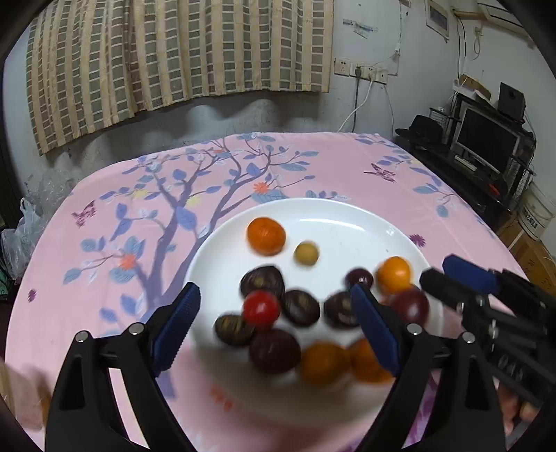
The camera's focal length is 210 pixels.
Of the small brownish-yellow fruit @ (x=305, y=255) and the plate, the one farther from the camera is the plate.
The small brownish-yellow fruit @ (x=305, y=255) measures 2.6 centimeters across.
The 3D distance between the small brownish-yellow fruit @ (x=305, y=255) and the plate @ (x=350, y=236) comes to 8.0 centimeters.
